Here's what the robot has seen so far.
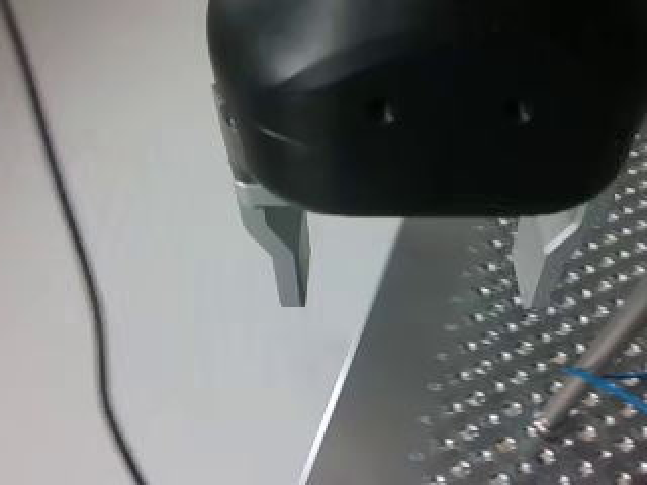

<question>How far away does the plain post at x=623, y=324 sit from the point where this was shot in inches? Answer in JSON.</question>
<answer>{"result_in": 9.2}</answer>
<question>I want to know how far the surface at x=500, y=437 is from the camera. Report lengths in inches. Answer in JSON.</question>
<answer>{"result_in": 12.4}</answer>
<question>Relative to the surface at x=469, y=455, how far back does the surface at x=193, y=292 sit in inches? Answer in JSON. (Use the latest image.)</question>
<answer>{"result_in": 2.4}</answer>
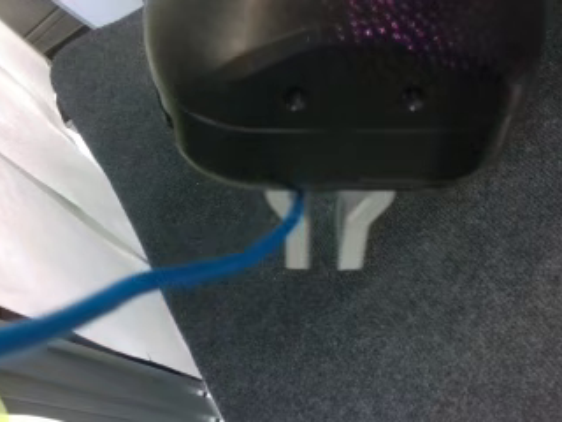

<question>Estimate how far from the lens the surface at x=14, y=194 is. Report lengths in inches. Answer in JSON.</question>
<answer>{"result_in": 17.7}</answer>
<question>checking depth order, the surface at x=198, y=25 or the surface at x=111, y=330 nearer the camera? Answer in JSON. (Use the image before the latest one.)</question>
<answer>{"result": "surface at x=111, y=330"}</answer>
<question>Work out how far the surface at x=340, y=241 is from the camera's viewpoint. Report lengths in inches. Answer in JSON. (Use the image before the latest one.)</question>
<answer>{"result_in": 15.6}</answer>
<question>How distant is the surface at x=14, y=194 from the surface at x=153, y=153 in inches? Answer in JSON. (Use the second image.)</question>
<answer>{"result_in": 12.9}</answer>
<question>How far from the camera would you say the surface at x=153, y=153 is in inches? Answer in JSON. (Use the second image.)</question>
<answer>{"result_in": 30.3}</answer>
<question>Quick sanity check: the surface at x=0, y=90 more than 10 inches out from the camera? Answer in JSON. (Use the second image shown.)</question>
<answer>{"result": true}</answer>
